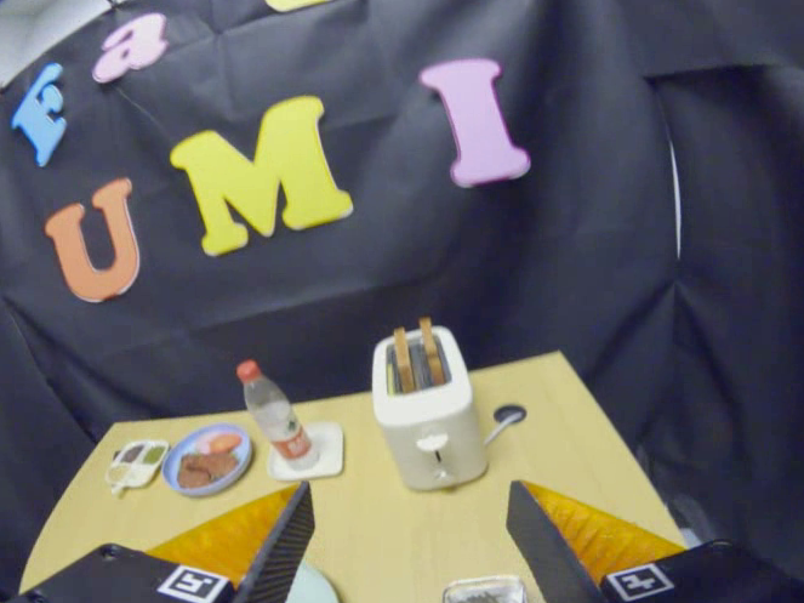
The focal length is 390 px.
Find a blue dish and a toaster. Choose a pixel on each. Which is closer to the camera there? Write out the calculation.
Blue dish: at (211, 432), depth ≈ 69.6 cm
Toaster: at (427, 416), depth ≈ 43.4 cm
Comparison: 43.4 < 69.6
Answer: toaster
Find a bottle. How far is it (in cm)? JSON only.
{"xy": [271, 408], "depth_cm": 53.0}
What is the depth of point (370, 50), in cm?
60.2
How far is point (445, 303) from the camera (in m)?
0.832
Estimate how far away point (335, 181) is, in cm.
72.0
